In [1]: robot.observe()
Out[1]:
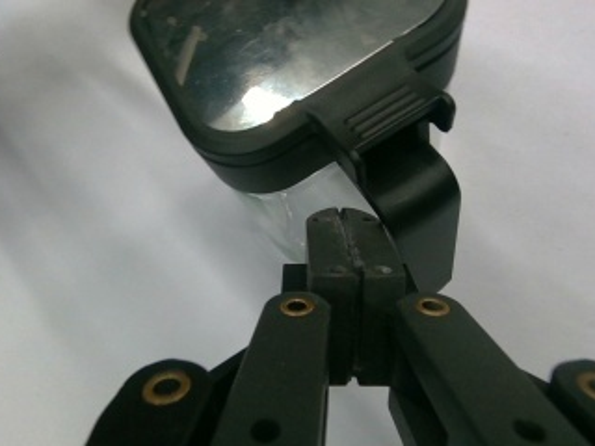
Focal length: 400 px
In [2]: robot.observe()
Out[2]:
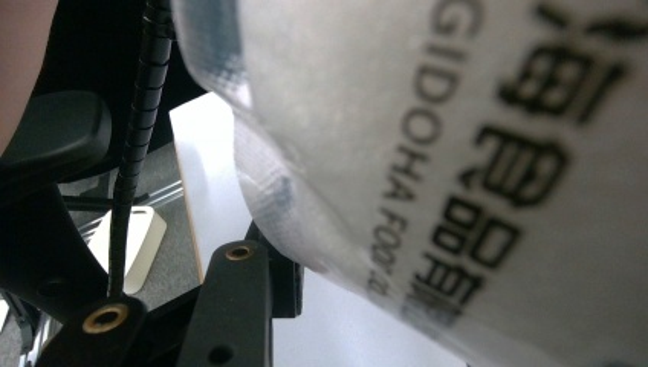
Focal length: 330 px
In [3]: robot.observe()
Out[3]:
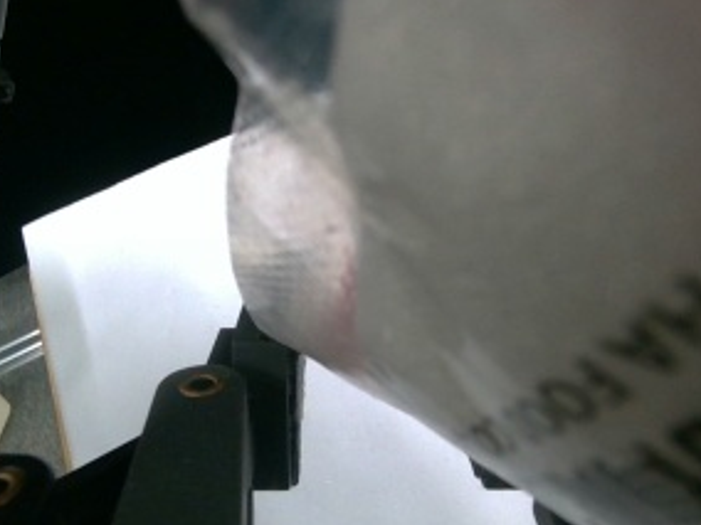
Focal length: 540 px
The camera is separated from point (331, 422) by 0.23 m.
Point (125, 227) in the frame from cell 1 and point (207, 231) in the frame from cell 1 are 0.04 m apart.
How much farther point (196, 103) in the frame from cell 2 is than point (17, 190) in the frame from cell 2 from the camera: 0.15 m.
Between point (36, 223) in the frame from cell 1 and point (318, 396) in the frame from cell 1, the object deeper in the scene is point (36, 223) in the frame from cell 1.
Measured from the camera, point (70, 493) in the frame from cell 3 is 0.07 m away.
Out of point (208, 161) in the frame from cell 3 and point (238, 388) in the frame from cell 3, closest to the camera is point (238, 388) in the frame from cell 3.
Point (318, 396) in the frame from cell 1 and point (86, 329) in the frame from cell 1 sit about 0.16 m from each other.
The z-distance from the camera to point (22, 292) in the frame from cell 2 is 0.29 m.
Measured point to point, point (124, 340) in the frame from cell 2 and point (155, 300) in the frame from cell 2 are 1.12 m apart.
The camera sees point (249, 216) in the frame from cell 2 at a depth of 0.25 m.
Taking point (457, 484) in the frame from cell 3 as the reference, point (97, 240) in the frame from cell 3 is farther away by 0.13 m.
